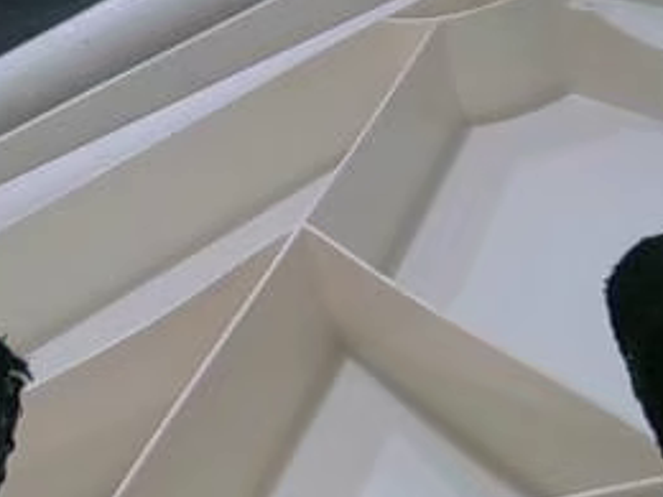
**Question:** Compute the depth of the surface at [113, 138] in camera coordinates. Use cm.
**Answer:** 27.7 cm

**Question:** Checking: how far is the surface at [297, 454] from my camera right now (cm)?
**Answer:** 19.7 cm

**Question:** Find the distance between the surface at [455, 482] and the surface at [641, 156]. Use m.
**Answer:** 0.102 m

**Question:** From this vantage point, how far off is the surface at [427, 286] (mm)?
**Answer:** 229 mm

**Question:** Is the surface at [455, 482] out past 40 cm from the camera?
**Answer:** nope

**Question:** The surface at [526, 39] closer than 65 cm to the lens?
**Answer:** yep

